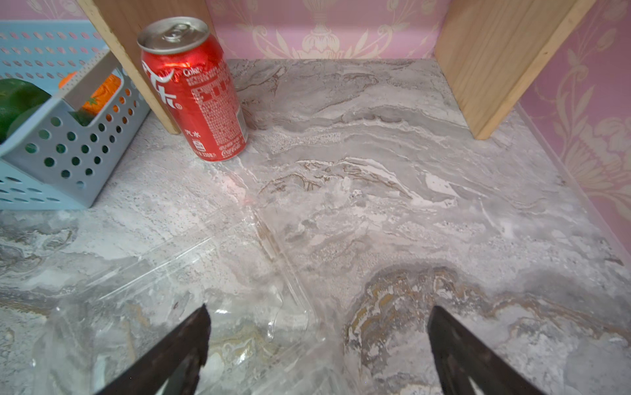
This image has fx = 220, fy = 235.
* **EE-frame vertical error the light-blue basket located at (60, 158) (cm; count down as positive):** -2.7
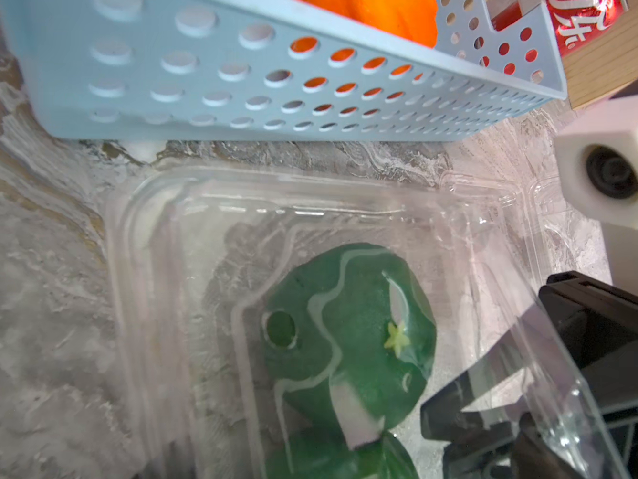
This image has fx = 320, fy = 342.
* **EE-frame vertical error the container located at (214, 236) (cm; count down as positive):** -3.7
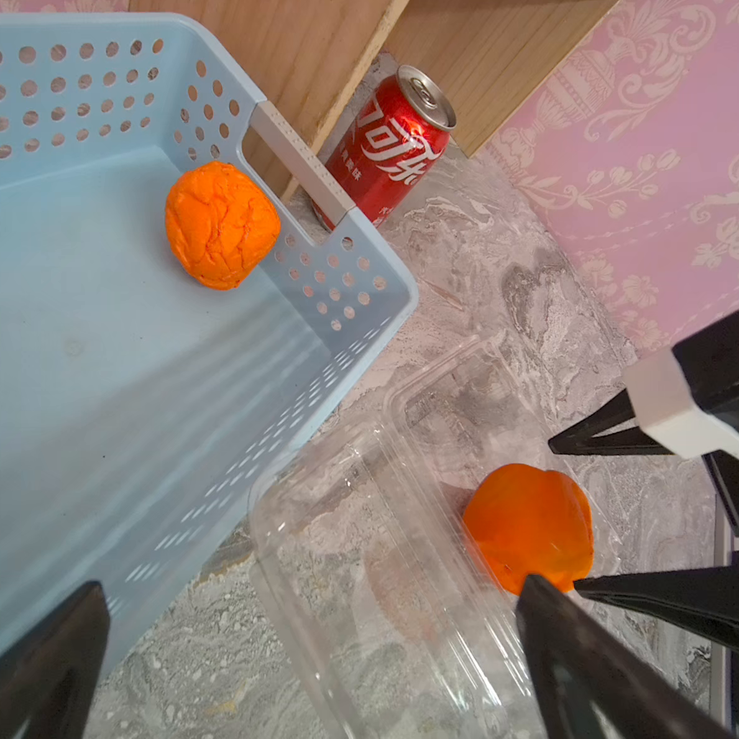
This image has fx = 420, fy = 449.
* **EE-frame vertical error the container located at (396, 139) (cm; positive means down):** -8.5
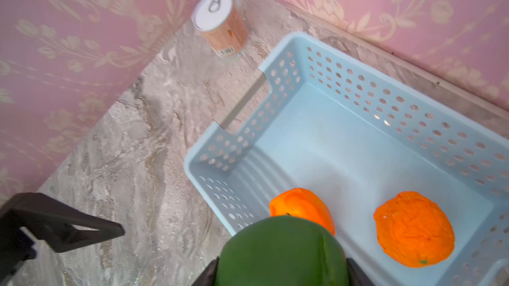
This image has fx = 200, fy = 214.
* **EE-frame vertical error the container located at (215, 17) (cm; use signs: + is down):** -13.8
